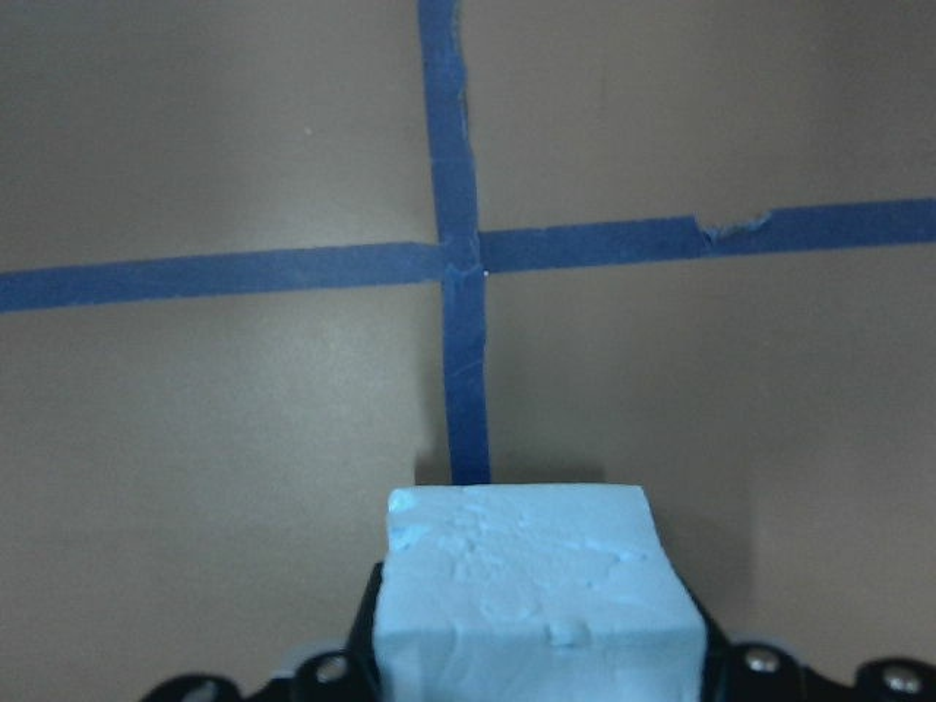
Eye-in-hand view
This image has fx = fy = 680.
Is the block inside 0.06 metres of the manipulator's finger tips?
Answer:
yes
